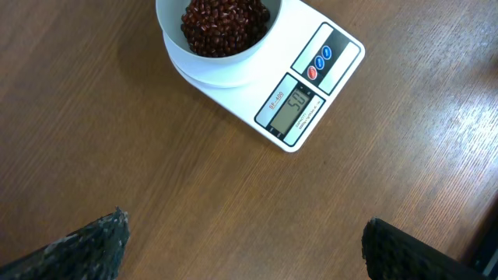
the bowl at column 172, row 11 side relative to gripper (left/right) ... left
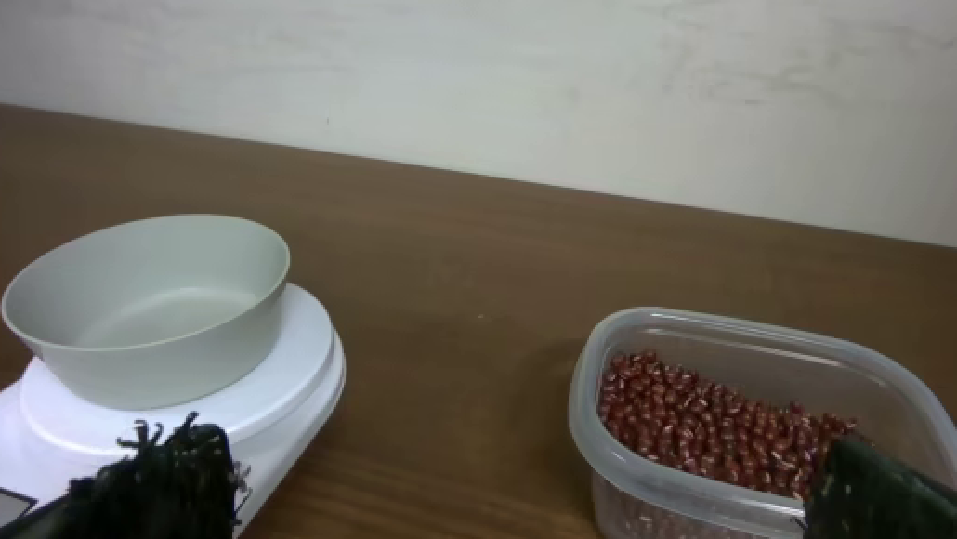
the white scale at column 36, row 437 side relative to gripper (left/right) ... left
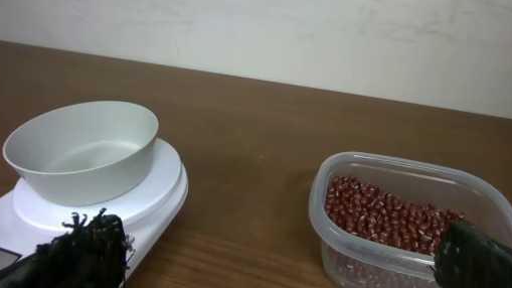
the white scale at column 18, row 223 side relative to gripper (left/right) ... left
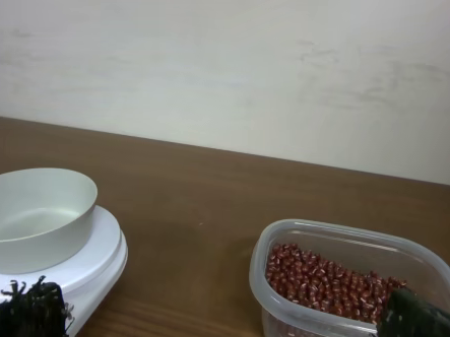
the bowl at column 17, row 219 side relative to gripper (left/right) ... left
